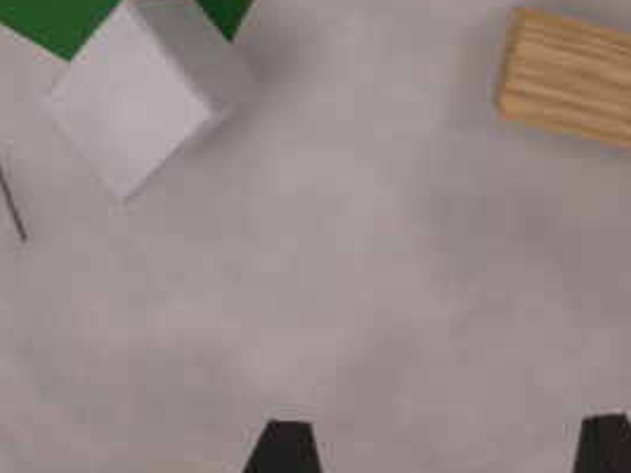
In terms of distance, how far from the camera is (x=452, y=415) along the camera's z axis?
0.740 feet

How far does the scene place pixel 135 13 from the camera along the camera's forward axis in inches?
5.36

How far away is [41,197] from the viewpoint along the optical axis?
0.218 metres

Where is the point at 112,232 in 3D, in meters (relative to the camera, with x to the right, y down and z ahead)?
(-0.084, -0.002, 0.218)

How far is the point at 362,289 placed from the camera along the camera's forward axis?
0.207 meters

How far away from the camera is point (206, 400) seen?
0.248 meters

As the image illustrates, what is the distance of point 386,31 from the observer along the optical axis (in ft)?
0.543

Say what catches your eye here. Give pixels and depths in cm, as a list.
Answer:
- block [608, 86]: 13.1 cm
- cube [147, 88]: 14.4 cm

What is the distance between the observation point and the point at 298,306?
215 millimetres

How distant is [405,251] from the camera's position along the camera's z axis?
196mm
